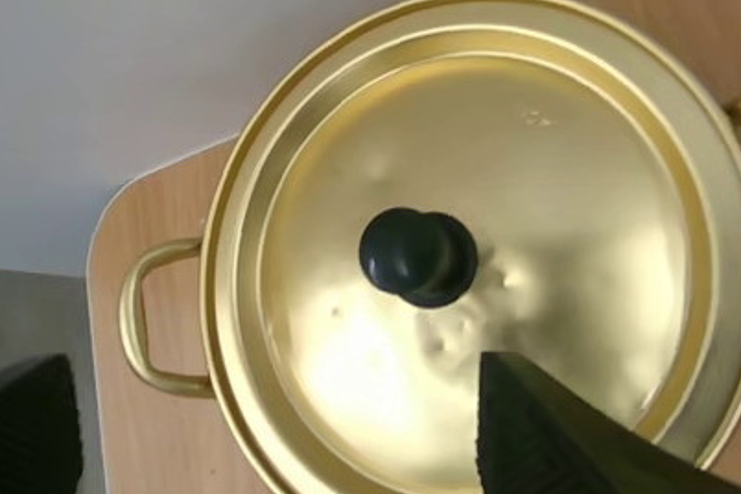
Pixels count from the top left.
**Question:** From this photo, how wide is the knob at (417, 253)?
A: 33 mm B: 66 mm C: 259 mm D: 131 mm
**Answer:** A

